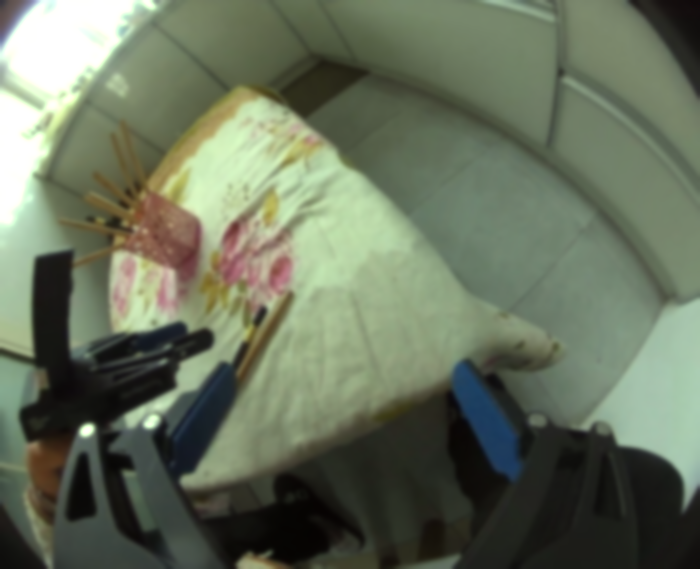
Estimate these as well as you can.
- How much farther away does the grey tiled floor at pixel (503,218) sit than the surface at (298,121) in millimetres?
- Around 133 mm deeper.
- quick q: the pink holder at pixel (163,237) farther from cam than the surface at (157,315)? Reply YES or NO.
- NO
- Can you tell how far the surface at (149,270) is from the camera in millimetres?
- Approximately 426 mm.
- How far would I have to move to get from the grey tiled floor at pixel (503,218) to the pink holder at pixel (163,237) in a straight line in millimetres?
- ~610 mm
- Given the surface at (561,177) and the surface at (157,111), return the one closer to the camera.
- The surface at (561,177), it seems.
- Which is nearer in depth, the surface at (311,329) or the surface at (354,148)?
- The surface at (311,329) is in front.
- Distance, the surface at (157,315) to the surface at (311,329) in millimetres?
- Just about 312 mm.
